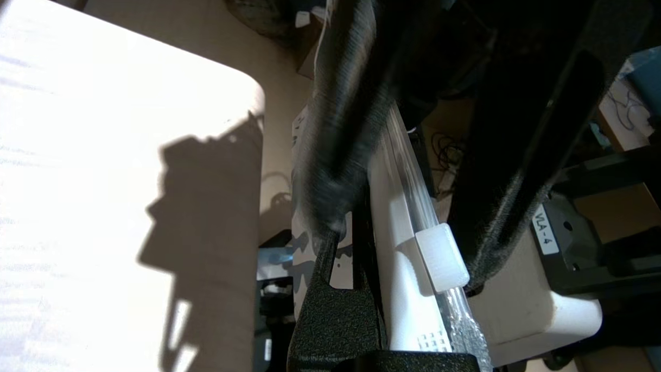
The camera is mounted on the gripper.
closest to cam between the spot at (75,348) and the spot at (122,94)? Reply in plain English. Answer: Of the spot at (75,348) and the spot at (122,94), the lower depth value goes to the spot at (75,348).
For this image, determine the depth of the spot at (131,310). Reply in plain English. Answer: The estimated depth of the spot at (131,310) from the camera is 21.5 centimeters.
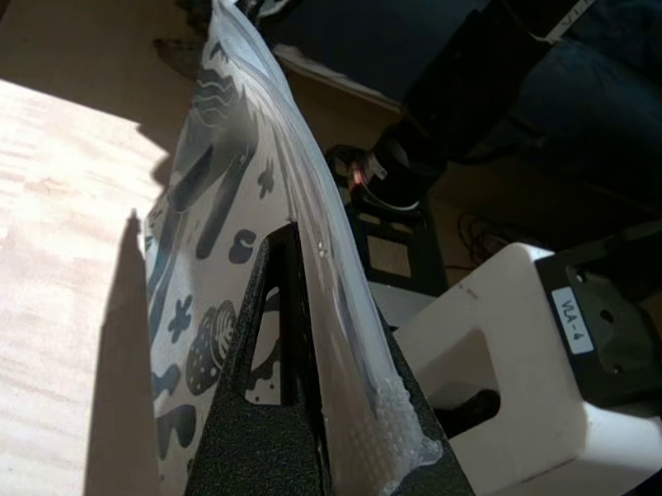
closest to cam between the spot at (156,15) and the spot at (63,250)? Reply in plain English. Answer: Of the spot at (156,15) and the spot at (63,250), the lower depth value goes to the spot at (63,250).
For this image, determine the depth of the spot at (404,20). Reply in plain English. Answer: The estimated depth of the spot at (404,20) from the camera is 140.9 centimeters.
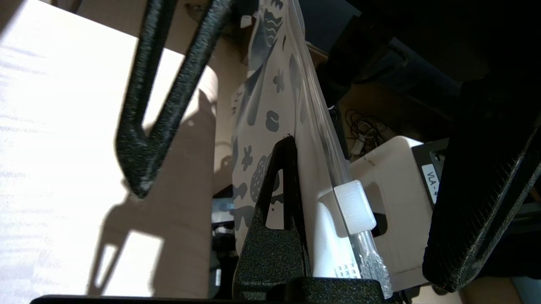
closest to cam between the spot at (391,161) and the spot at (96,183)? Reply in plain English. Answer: Of the spot at (391,161) and the spot at (96,183), the lower depth value goes to the spot at (96,183).
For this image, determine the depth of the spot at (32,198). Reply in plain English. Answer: The estimated depth of the spot at (32,198) from the camera is 20.3 centimeters.
